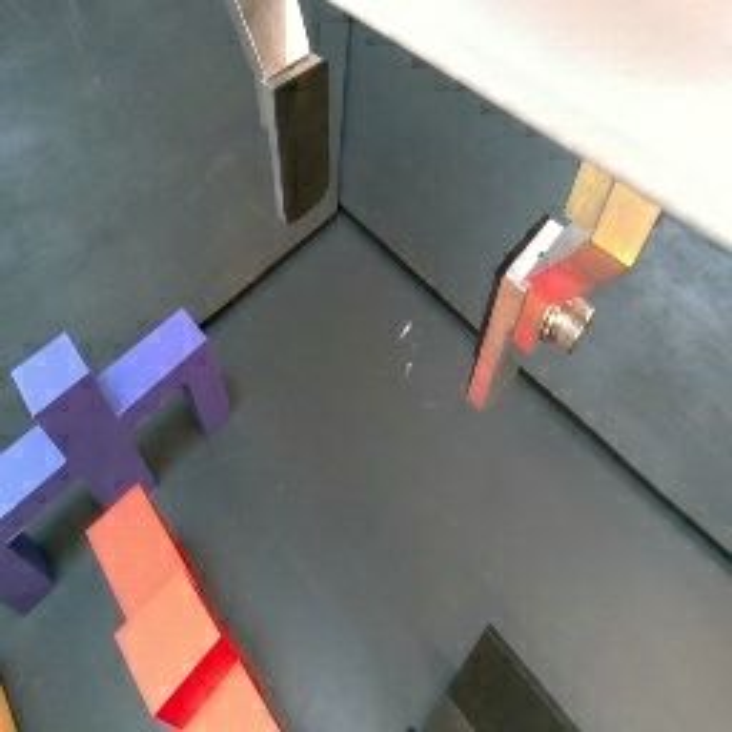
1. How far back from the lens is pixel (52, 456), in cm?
24.8
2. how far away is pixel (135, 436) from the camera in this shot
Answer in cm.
33.2
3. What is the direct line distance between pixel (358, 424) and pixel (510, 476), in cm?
11.2
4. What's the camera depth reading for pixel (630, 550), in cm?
29.0
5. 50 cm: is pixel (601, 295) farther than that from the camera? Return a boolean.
False
